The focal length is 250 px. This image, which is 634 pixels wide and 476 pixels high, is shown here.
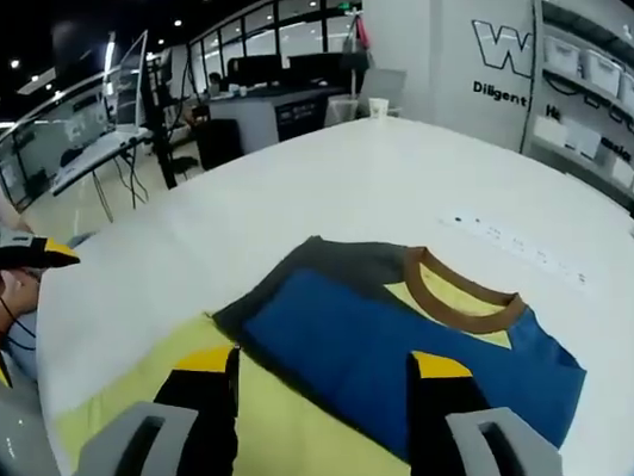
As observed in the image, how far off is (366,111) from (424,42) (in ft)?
2.965

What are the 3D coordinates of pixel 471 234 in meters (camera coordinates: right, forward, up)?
(0.211, 0.299, 0.005)

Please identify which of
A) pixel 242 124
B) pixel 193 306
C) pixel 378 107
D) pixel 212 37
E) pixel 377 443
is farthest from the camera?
pixel 212 37

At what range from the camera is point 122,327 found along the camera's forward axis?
0.665 feet

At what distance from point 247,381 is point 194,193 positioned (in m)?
0.373

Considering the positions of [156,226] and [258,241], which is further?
[156,226]

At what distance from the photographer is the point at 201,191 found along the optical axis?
17.26 inches

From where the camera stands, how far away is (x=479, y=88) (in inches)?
65.08

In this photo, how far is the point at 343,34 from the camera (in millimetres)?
2560

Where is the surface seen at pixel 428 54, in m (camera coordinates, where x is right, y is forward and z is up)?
(0.975, 1.611, 1.601)

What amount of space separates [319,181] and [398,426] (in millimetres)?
380

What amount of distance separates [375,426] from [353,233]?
22.3 centimetres

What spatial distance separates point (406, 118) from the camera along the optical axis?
208.1 cm

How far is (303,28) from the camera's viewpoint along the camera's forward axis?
9.315 ft

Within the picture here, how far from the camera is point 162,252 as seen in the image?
30.2 centimetres

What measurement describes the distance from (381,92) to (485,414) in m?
2.360

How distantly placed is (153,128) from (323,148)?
0.462 m

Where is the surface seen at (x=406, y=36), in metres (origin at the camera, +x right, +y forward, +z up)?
(0.811, 1.621, 1.809)

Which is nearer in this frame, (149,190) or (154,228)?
(154,228)

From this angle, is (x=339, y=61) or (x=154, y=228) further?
(x=339, y=61)

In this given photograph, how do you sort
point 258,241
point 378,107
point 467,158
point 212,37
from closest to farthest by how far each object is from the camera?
point 258,241 < point 467,158 < point 378,107 < point 212,37

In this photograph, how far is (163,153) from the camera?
2.044 ft

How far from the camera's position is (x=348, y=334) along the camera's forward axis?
0.196 metres
